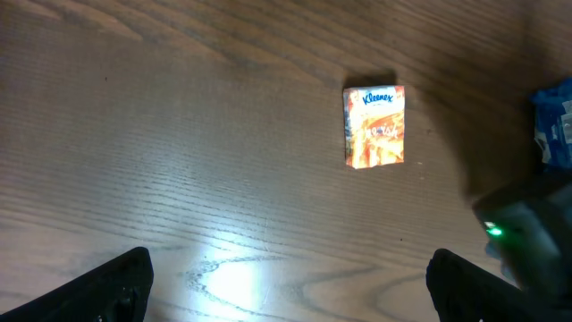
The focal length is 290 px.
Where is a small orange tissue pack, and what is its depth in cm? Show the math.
Position in the image: (374, 104)
Edge pixels: (373, 87), (376, 165)
Span in the image = √((376 − 373)² + (165 − 87)²) = 78 px
Physical span ≈ 7.2 cm
Depth = focal length × physical span ÷ span in the image = 290 × 7.2 ÷ 78 = 26.8 cm
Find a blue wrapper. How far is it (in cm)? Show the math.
Position in the image: (550, 99)
Edge pixels: (551, 88), (551, 165)
Span in the image = 165 − 88 = 77 px
Physical span ≈ 8.4 cm
Depth = focal length × physical span ÷ span in the image = 290 × 8.4 ÷ 77 = 31.6 cm
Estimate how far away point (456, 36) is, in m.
0.294
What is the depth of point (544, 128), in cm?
31.7
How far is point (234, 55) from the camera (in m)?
0.256
